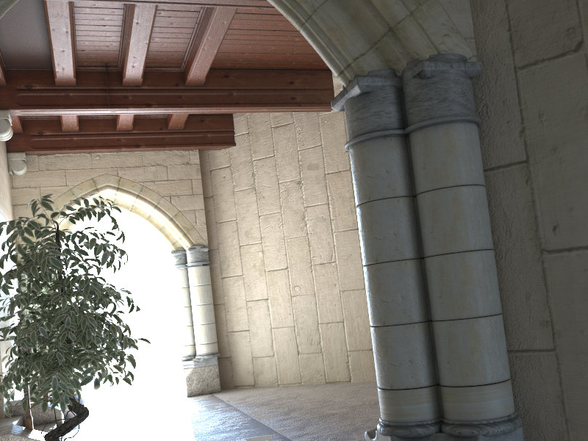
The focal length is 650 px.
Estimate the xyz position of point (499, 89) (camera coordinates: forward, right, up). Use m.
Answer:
(2.42, 0.76, 0.48)

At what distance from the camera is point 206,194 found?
820 centimetres

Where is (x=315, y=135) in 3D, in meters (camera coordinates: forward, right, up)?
(7.56, 0.25, 0.97)

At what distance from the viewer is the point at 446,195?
2.29 metres

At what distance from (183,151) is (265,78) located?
5.82ft

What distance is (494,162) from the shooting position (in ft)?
7.98

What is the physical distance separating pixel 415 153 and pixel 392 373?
81 centimetres

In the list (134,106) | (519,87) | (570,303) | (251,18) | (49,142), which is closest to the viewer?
(570,303)

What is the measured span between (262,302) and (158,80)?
112 inches

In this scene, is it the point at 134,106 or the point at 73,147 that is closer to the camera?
the point at 134,106

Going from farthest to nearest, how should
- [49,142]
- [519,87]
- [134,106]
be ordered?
[49,142]
[134,106]
[519,87]

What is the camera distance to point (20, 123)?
706 cm

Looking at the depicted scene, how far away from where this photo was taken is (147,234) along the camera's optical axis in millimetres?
9551

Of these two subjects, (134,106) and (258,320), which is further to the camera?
(258,320)

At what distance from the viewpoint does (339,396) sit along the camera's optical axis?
20.4ft

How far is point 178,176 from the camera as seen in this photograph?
792 centimetres

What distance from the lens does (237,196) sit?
800cm

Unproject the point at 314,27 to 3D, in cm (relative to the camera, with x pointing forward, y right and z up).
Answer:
(246, 8, 71)

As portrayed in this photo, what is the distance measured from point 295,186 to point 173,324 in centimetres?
318

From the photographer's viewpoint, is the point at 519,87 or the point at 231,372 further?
the point at 231,372

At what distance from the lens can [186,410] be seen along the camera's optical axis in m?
6.47

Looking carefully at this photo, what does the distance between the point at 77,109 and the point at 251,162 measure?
2369 mm

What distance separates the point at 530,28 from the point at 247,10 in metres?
3.42
